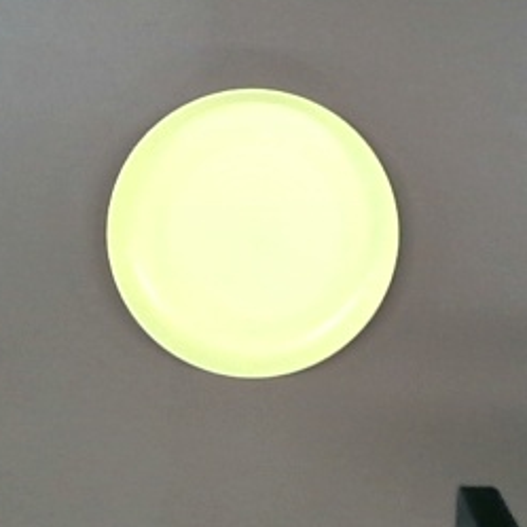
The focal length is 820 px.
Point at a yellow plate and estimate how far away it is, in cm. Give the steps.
Position in the image: (252, 210)
Endpoints: (124, 169), (381, 298)
Apparent size = sqrt((381 - 124)**2 + (298 - 169)**2) = 288 px
Actual size ~ 18.5 cm
Depth = focal length * actual size / apparent size = 820 * 18.5 / 288 = 52.7 cm
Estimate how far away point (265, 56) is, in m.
0.529
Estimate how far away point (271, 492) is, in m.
0.557
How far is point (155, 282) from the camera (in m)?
0.537
